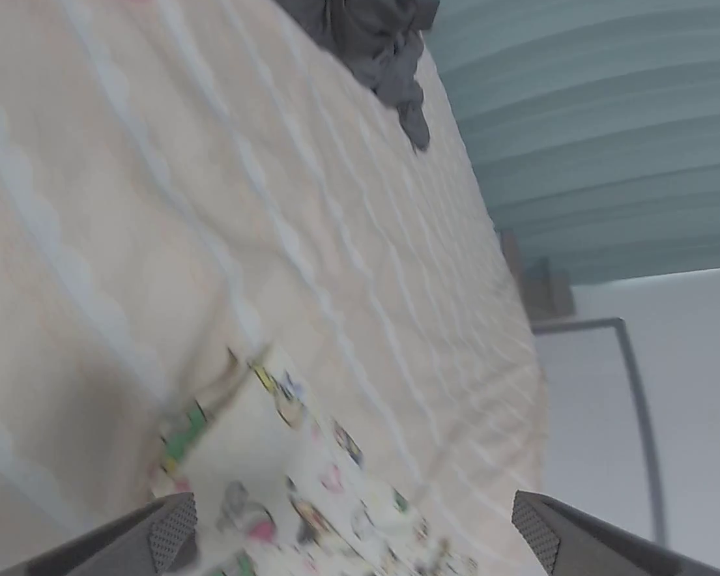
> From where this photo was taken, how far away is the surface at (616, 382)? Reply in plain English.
The z-distance from the camera to the surface at (616, 382) is 1008 mm.
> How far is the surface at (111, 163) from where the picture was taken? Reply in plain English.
The range from the camera to the surface at (111, 163) is 153 mm.
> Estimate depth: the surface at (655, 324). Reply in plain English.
From the viewpoint of this photo, the surface at (655, 324) is 1131 mm away.
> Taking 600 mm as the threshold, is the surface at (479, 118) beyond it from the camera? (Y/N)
Y.
